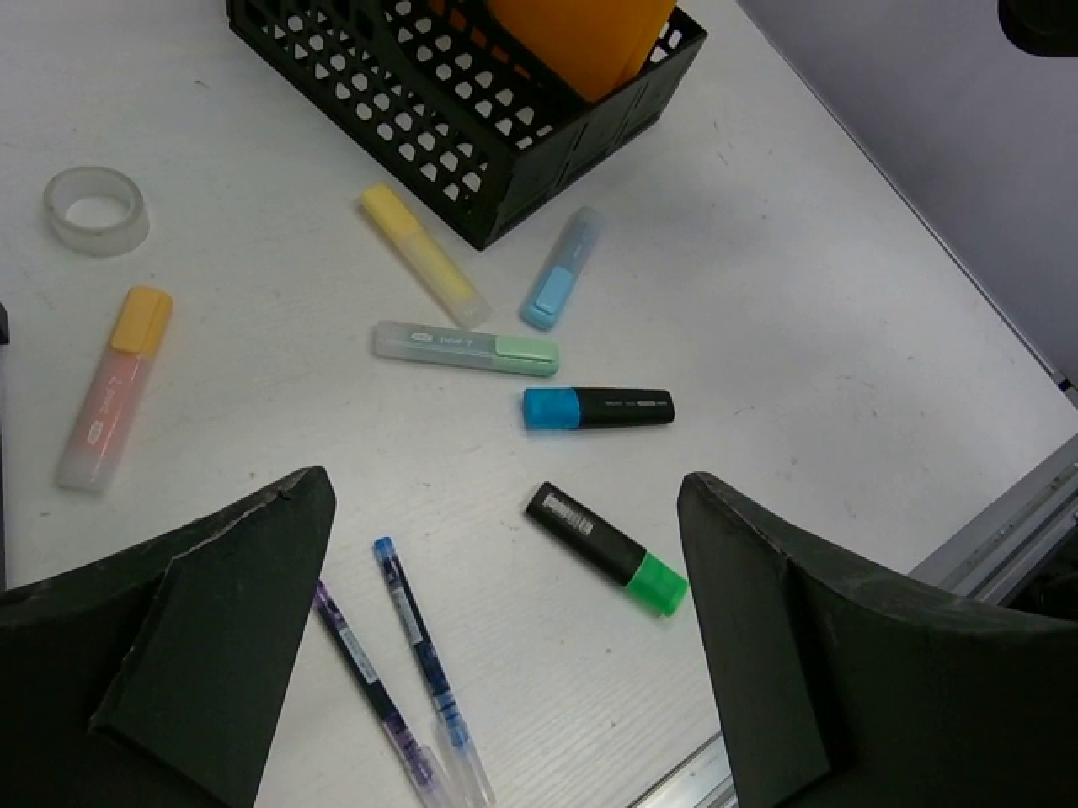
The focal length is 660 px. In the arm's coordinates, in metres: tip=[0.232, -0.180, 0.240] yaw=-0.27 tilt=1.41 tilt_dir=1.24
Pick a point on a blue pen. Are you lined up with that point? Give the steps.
Blue pen: at (548, 298)
Going straight down, the gripper lands at: (373, 649)
Gap right in the image ≈ 0.086 m
Gap up in the image ≈ 0.226 m
Image right, in the arm's axes = (cos(yaw), sin(yaw)) = (cos(-0.27), sin(-0.27)) = (0.964, -0.267)
Image up, in the arm's axes = (-sin(yaw), cos(yaw)) = (0.267, 0.964)
Move = gap right * image right + gap up * image up = 0.086 * (0.964, -0.267) + 0.226 * (0.267, 0.964) = (0.143, 0.195) m
Target = tip + move = (0.232, -0.180) + (0.143, 0.195) = (0.375, 0.015) m
Length of the move = sqrt(0.143^2 + 0.195^2) = 0.242 m
Lined up (within 0.02 m)? 0.242 >= 0.02, so no
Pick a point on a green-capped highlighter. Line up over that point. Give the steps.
Green-capped highlighter: at (398, 340)
Going straight down, the gripper lands at: (373, 649)
Gap right in the image ≈ -0.008 m (measured parallel to the ground, though from here the point appears right of the landing spot)
Gap up in the image ≈ 0.176 m
Image right, in the arm's axes = (cos(yaw), sin(yaw)) = (cos(-0.27), sin(-0.27)) = (0.964, -0.267)
Image up, in the arm's axes = (-sin(yaw), cos(yaw)) = (0.267, 0.964)
Move = gap right * image right + gap up * image up = -0.008 * (0.964, -0.267) + 0.176 * (0.267, 0.964) = (0.039, 0.172) m
Target = tip + move = (0.232, -0.180) + (0.039, 0.172) = (0.271, -0.008) m
Length of the move = sqrt(0.039^2 + 0.172^2) = 0.176 m
Lined up to begin with (within 0.02 m)? 0.176 >= 0.02, so no
